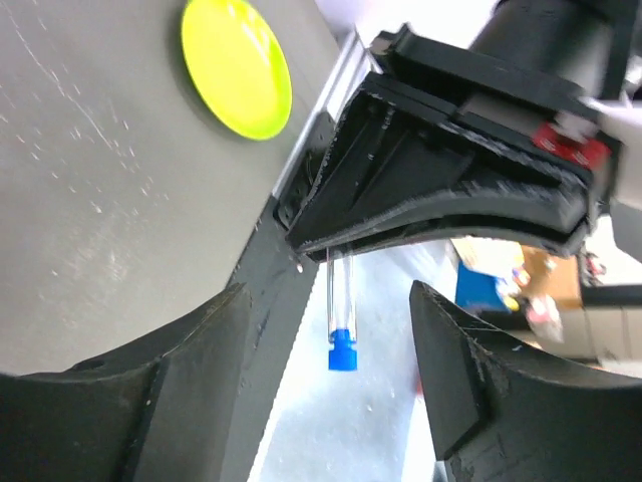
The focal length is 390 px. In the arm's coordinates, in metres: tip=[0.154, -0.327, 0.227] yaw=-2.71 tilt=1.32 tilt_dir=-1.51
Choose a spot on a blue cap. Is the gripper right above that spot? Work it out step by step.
Blue cap: at (342, 356)
Spot straight below the gripper: (80, 314)
Offset right in the picture ~ 0.022 m
Offset up in the picture ~ -0.024 m
Picture right, in the arm's axes = (cos(yaw), sin(yaw)) = (cos(-2.71), sin(-2.71)) = (-0.908, -0.418)
Picture up, in the arm's axes = (-sin(yaw), cos(yaw)) = (0.418, -0.908)
Move = offset right * picture right + offset up * picture up = 0.022 * (-0.908, -0.418) + (-0.024) * (0.418, -0.908) = (-0.030, 0.013) m
Target = tip + move = (0.154, -0.327) + (-0.030, 0.013) = (0.124, -0.314) m
Distance to move = sqrt((-0.030)**2 + 0.013**2) = 0.033 m
Lined up (within 0.02 m)? 0.033 >= 0.02, so no
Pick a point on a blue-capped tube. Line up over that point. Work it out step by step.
Blue-capped tube: at (342, 300)
Spot straight below the gripper: (80, 314)
Offset right in the picture ~ 0.025 m
Offset up in the picture ~ -0.001 m
Picture right, in the arm's axes = (cos(yaw), sin(yaw)) = (cos(-2.71), sin(-2.71)) = (-0.908, -0.418)
Picture up, in the arm's axes = (-sin(yaw), cos(yaw)) = (0.418, -0.908)
Move = offset right * picture right + offset up * picture up = 0.025 * (-0.908, -0.418) + (-0.001) * (0.418, -0.908) = (-0.023, -0.010) m
Target = tip + move = (0.154, -0.327) + (-0.023, -0.010) = (0.131, -0.337) m
Distance to move = sqrt((-0.023)**2 + (-0.010)**2) = 0.025 m
Lined up before the move (within 0.02 m)? 0.025 >= 0.02, so no
